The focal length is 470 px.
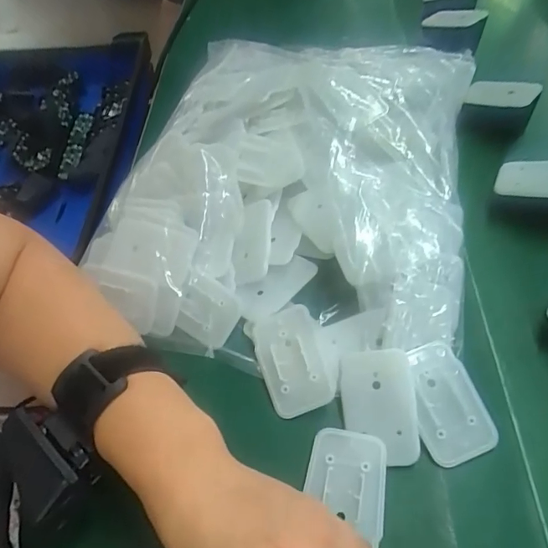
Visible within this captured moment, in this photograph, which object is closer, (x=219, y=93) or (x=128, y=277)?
(x=128, y=277)

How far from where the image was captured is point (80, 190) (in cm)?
68.6

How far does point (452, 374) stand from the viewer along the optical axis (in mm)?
290

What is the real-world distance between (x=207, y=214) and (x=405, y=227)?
0.141 metres

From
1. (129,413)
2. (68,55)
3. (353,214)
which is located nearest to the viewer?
(129,413)

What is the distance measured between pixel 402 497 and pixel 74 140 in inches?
26.58

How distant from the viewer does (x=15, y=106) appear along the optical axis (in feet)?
2.530

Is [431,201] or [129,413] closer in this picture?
[129,413]

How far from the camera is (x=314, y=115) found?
38.3 cm

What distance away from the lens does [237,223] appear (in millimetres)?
359

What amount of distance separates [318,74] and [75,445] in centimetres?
32.5

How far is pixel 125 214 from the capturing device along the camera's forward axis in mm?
362

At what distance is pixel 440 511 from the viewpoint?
263 millimetres

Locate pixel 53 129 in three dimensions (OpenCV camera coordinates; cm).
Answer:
(-35.3, -23.1, 74.9)

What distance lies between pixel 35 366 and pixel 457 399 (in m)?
0.252

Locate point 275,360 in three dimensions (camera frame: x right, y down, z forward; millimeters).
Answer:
(1, 58, 312)

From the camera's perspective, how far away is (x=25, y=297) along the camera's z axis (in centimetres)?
27.1

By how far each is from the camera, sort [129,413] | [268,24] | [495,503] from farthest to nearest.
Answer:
[268,24] > [495,503] > [129,413]

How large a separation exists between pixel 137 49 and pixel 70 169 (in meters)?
0.251

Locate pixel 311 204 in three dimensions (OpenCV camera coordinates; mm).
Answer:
(30, -55, 372)

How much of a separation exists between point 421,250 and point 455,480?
0.467 feet

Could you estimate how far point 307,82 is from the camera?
1.278ft

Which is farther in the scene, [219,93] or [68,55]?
[68,55]
